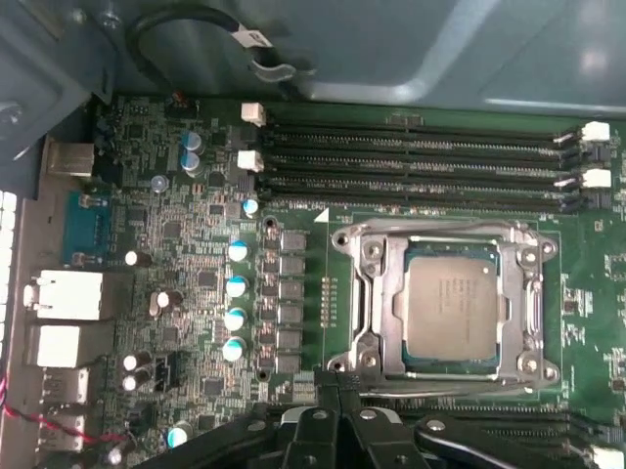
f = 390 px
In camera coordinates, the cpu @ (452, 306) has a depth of 17 centimetres.
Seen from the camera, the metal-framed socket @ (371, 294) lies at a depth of 17 centimetres.
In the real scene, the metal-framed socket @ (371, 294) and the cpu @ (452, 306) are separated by 4 centimetres, point to point.
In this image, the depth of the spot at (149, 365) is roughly 16 centimetres.
